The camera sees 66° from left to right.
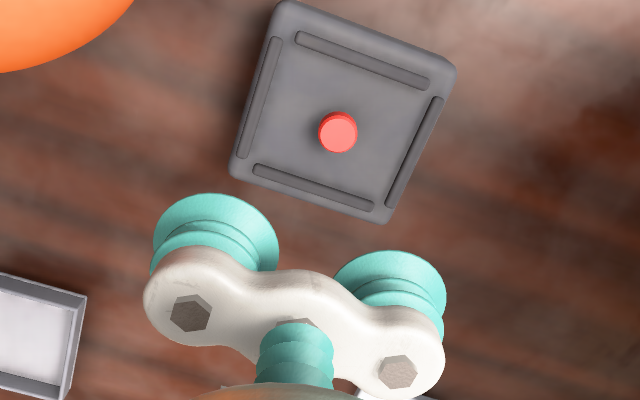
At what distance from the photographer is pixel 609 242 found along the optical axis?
298mm

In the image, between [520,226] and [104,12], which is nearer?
[104,12]

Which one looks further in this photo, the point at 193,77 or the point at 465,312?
the point at 465,312

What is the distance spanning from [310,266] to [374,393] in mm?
194

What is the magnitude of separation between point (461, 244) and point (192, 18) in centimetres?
19.9

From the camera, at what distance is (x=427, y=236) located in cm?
29.8

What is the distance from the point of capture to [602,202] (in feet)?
0.941

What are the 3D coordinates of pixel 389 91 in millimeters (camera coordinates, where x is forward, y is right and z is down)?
(227, 32, -50)

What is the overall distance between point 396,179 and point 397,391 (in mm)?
139

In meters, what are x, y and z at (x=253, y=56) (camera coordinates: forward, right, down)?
(0.254, -0.034, -0.074)

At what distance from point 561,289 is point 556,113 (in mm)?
118

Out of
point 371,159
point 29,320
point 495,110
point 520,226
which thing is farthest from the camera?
point 29,320

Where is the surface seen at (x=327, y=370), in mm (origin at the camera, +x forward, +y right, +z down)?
(99, 2, 34)

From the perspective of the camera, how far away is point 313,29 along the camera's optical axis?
21.6cm

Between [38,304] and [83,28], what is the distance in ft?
0.739

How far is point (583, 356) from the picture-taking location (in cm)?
33.8

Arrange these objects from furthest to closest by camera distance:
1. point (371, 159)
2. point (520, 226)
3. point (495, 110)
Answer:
point (520, 226)
point (495, 110)
point (371, 159)

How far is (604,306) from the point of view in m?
0.319

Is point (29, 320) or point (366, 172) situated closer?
point (366, 172)

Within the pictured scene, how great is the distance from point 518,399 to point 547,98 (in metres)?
0.221

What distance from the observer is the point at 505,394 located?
0.354 meters

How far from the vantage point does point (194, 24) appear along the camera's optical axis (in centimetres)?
24.7

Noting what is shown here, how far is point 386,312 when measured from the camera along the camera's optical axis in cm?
11.3
